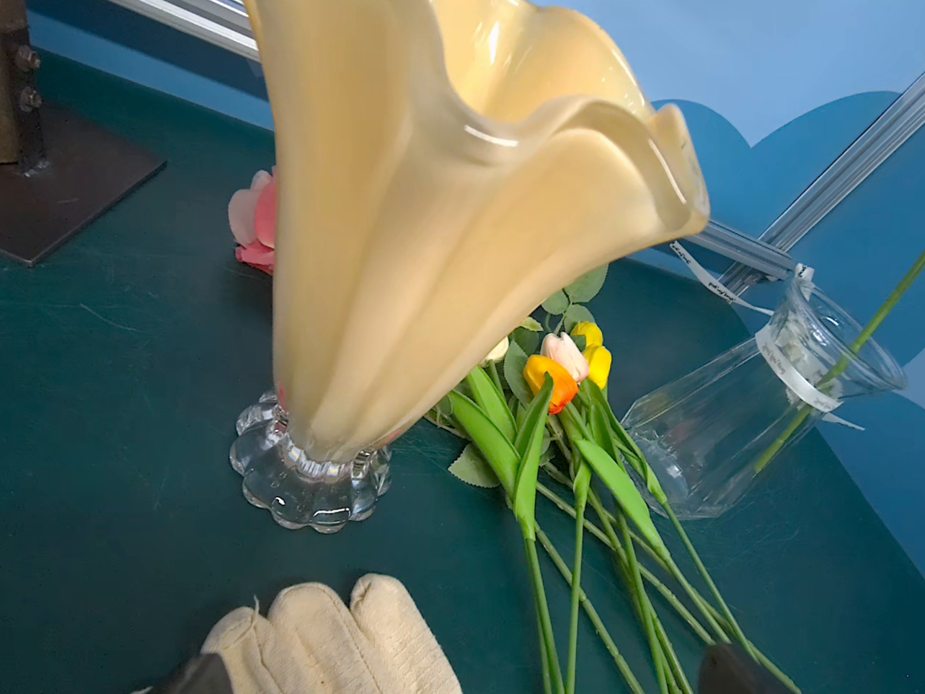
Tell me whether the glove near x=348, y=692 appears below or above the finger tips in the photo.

The glove near x=348, y=692 appears below the finger tips in the photo.

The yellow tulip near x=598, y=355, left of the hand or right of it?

From the hand's current position, the yellow tulip near x=598, y=355 is to the right.

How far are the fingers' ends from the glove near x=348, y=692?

The Euclidean distance from the gripper fingertips to the glove near x=348, y=692 is 14.7 centimeters.

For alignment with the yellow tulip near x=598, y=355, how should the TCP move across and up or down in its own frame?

The in-plane displacement from the gripper axis to the yellow tulip near x=598, y=355 amounts to 10.9 centimeters right and 8.1 centimeters down.

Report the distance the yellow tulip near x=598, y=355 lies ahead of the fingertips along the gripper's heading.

In the pointing direction, the distance still to close between the jaws and the yellow tulip near x=598, y=355 is 30.2 centimeters.

